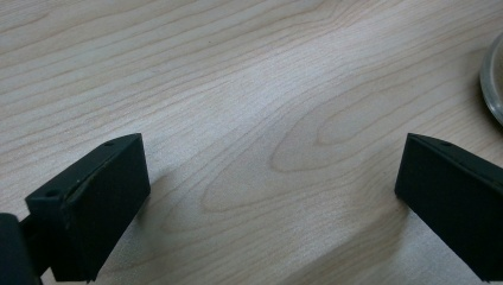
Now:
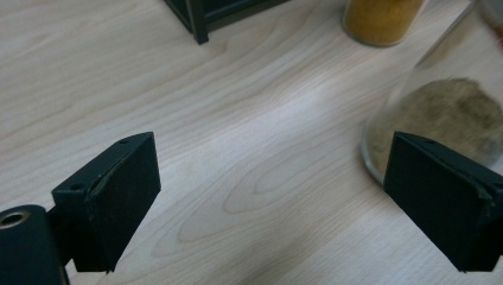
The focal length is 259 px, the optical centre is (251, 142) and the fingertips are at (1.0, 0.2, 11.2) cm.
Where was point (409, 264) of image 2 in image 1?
out of view
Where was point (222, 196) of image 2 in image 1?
[268, 147]
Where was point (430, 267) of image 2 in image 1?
out of view
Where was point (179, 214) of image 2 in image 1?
[203, 170]
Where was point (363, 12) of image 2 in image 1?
out of view
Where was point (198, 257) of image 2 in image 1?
[233, 235]
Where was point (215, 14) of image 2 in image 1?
out of view
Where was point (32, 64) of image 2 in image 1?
out of view
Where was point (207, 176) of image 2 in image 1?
[244, 117]
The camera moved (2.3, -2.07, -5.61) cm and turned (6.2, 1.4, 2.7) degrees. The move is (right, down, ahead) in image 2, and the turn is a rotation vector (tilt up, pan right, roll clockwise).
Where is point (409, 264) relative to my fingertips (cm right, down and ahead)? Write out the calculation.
Match in image 1: out of view, so can't triangulate
Estimated depth ≈ 14.5 cm
Right of the camera ≈ 9.0 cm
Down from the camera ≈ 6.9 cm
Offset = (right, down, depth) - fingertips = (9.0, 6.9, 14.5) - (1.0, 0.2, 11.2) = (8.0, 6.7, 3.3) cm
Between the fingers? no
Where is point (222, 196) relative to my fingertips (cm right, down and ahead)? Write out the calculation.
Match in image 1: (268, 147)
Lens distortion: small
With the camera's turn undone = (268, 147) rotated by (-6.2, -1.4, -2.7) degrees = (263, 175)
Shift in x = 263 - 222 = 41 px
Pixels from centre = 263 - 251 = 12 px
Depth = (focal length * move right - pixels from centre * move ahead) / shift = (259 * 2.3 - 12 * (-5.61)) / 41 = (595.7 - (-67.32)) / 41 = 663.02 / 41 = 16.2 cm
Right of the camera = (x - centre x) * depth / focal length = (222 - 251) * 16.2 / 259 = -1.8 cm
Down from the camera = (y - centre y) * depth / focal length = (196 - 142) * 16.2 / 259 = 3.4 cm
Offset = (right, down, depth) - fingertips = (-1.8, 3.4, 16.2) - (1.0, 0.2, 11.2) = (-2.8, 3.2, 5.0) cm
Between the fingers? no
